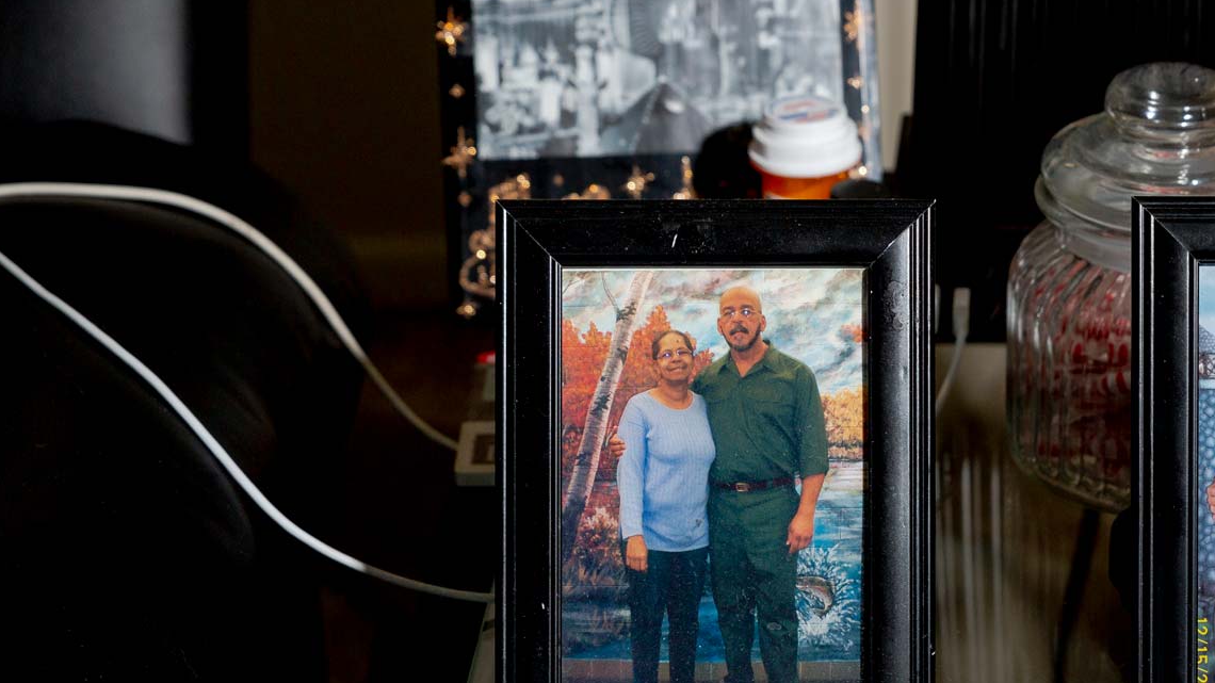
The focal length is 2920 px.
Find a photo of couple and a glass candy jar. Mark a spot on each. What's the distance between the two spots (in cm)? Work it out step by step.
Photo of couple: at (711, 503), depth: about 96.7 cm
Glass candy jar: at (1096, 262), depth: about 110.0 cm
Difference in the image plane: about 16.2 cm
Depth difference = 110.0 - 96.7 = 13.3 cm
Straight-line distance = sqrt(difference in the image plane^2 + depth difference^2) = sqrt(16.2^2 + 13.3^2) = 21.0 cm
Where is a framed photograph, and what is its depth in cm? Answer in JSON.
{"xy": [717, 503], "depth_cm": 96.7}
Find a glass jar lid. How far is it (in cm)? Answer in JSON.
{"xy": [1154, 155], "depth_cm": 108.6}
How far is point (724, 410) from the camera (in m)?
0.965
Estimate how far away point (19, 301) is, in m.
1.213
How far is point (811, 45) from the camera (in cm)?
127.9
